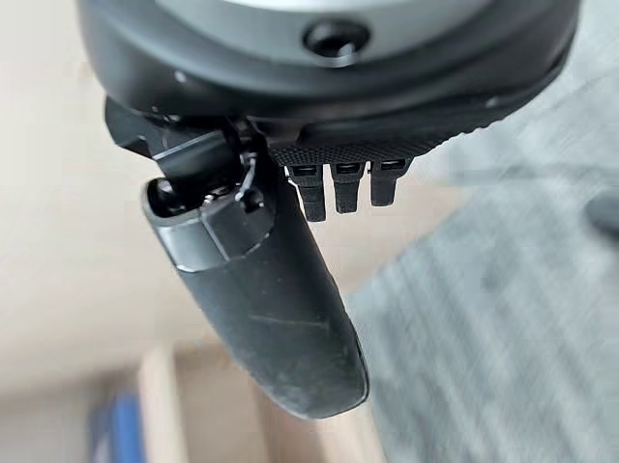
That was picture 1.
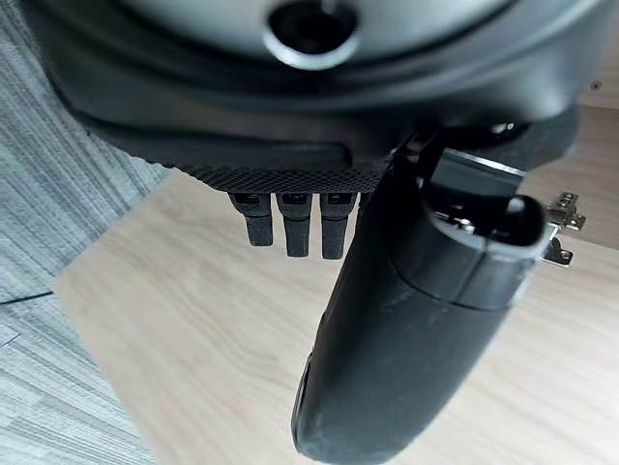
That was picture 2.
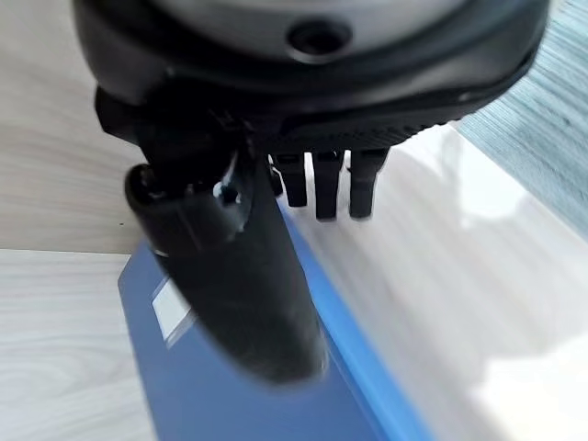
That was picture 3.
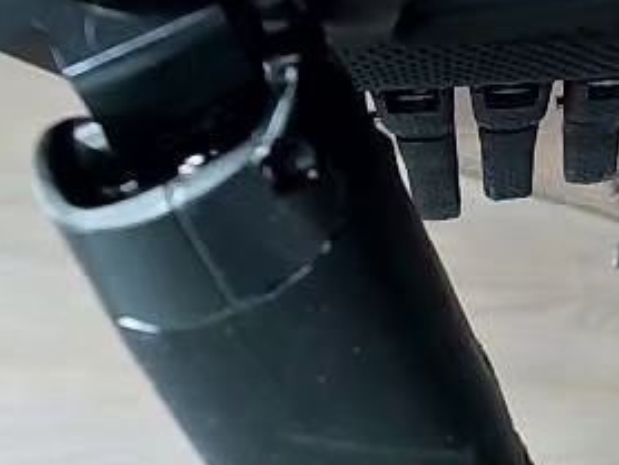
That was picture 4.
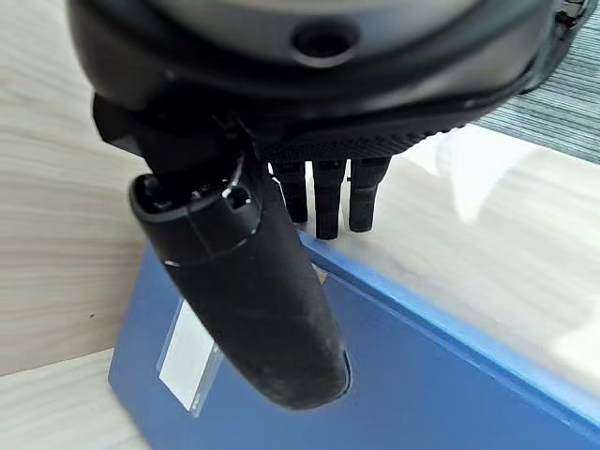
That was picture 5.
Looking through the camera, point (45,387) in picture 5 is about 9.7 inches away.
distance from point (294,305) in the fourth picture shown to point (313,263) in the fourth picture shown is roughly 0.2 inches
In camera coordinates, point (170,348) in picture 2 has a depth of 13.0 inches.
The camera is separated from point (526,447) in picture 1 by 20.7 inches.
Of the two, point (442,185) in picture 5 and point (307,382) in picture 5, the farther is point (442,185) in picture 5.
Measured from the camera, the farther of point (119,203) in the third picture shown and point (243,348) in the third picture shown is point (119,203) in the third picture shown.
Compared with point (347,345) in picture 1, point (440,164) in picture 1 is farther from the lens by 22.5 inches.
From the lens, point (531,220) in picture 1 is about 21.4 inches away.
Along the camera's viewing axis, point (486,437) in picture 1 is 22.5 inches out.
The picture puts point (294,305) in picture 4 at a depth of 2.5 inches.
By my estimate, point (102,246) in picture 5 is 9.8 inches from the camera.
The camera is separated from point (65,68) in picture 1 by 4.6 inches.
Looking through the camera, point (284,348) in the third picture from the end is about 3.3 inches away.
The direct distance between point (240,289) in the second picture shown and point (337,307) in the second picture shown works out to 12.0 inches.
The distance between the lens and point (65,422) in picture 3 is 8.8 inches.
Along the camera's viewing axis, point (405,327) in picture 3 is 6.9 inches out.
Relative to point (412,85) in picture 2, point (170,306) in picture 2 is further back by 12.4 inches.
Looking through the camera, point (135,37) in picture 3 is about 1.6 inches away.
